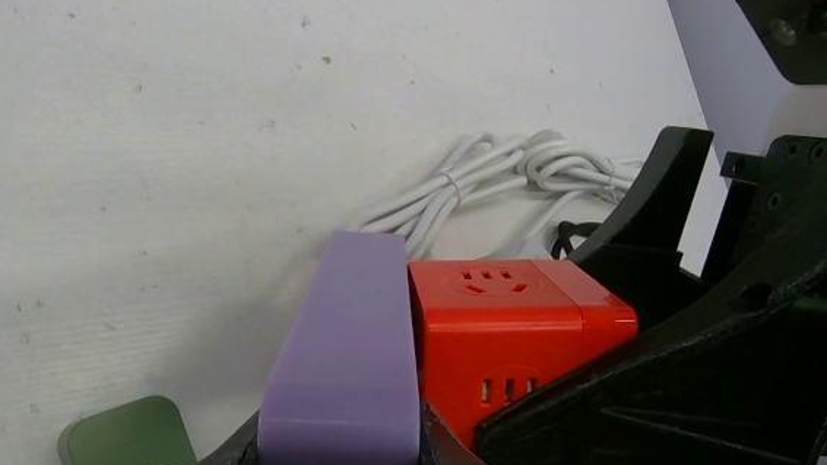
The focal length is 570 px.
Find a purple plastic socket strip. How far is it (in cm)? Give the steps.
Pixel: (338, 417)
Edge pixels: (260, 410), (418, 410)
Size in the image = 418 - 260 = 158 px
Real size ~ 3.0 cm
Distance = focal length * real size / size in the image = 570 * 3.0 / 158 = 10.8 cm
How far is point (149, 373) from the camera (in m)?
0.271
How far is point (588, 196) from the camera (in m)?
0.501
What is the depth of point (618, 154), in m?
0.553
